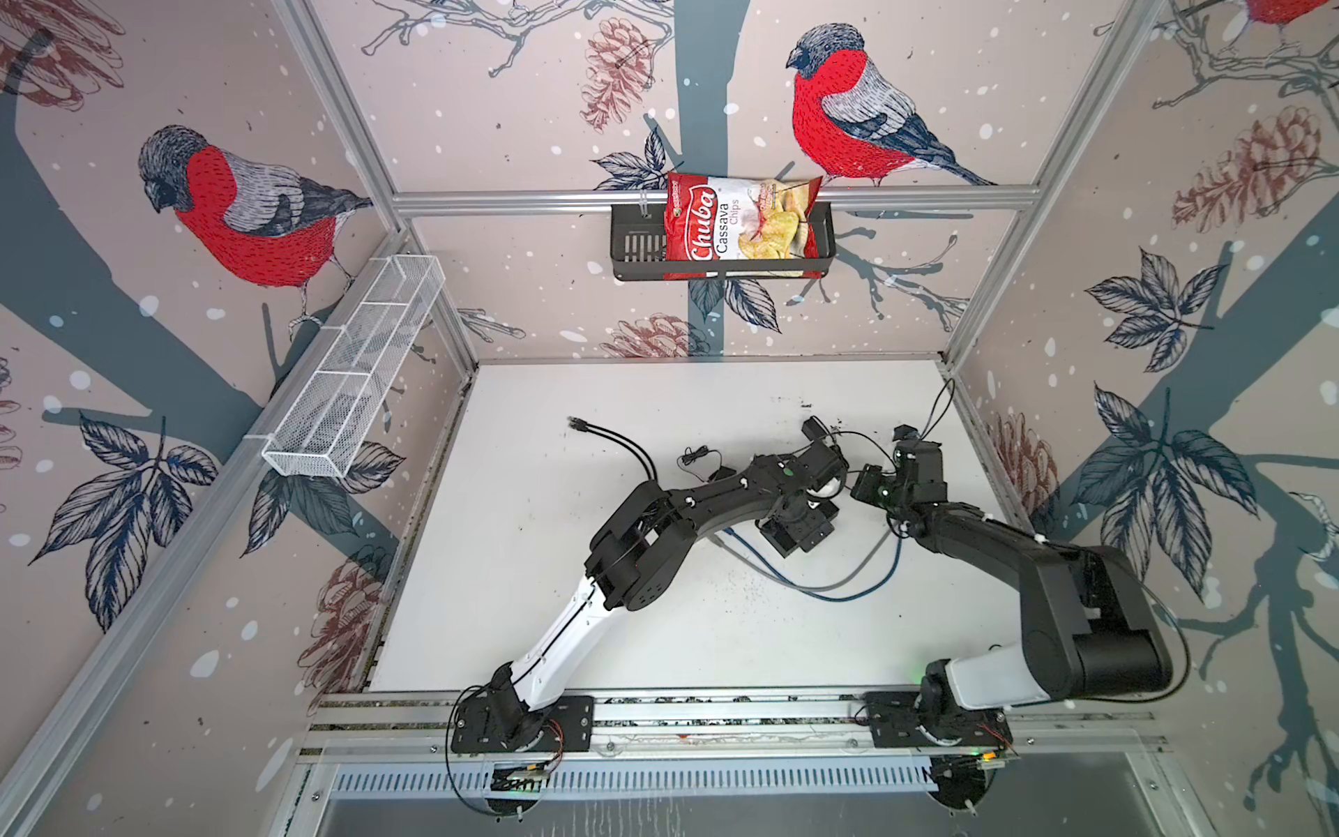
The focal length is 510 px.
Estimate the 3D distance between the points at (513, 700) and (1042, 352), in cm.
105.6
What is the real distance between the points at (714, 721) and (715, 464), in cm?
44.7
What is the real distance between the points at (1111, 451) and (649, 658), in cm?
81.4
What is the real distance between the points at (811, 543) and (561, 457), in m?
0.535
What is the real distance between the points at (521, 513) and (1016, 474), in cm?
101.2
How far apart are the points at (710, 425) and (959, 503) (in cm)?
53.5
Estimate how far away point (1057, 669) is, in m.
0.445
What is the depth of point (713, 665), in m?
0.815
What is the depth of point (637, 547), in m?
0.585
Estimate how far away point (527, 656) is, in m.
0.643
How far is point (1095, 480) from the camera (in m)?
0.843
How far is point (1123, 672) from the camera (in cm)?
43.6
